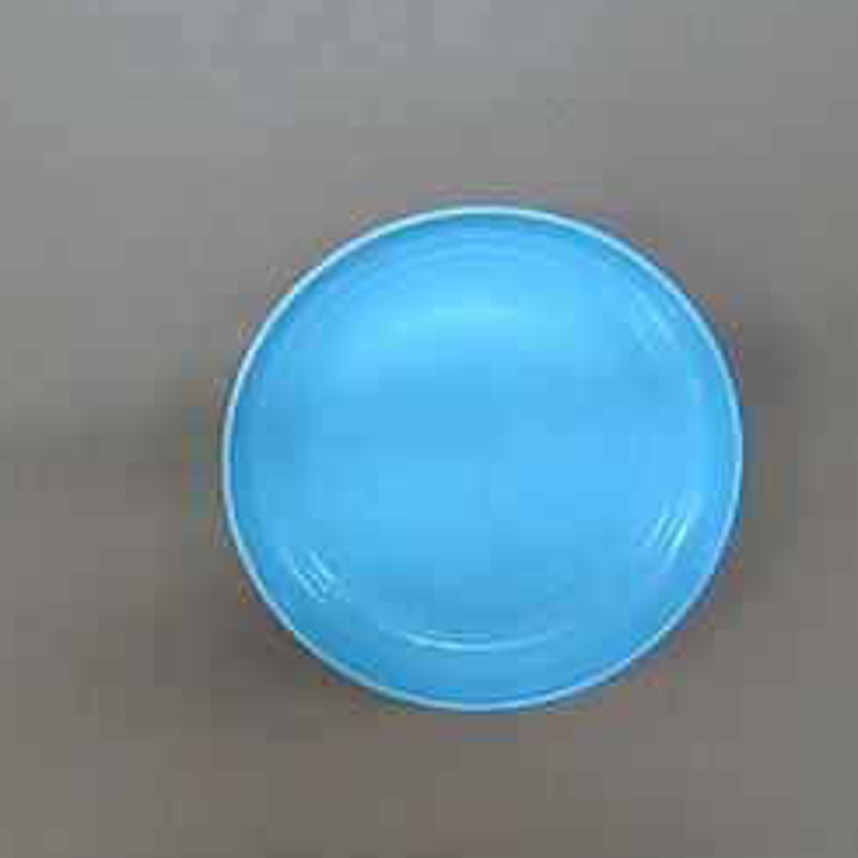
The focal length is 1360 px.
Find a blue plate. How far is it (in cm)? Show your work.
Location: (478, 464)
Endpoints: (222, 458), (740, 458)
Apparent size = 740 − 222 = 518 px
Actual size ≈ 19.7 cm
Distance = focal length × actual size ÷ apparent size = 1360 × 19.7 ÷ 518 = 51.7 cm
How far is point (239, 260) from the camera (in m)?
0.520
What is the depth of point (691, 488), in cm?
53.1
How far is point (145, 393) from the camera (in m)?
0.533
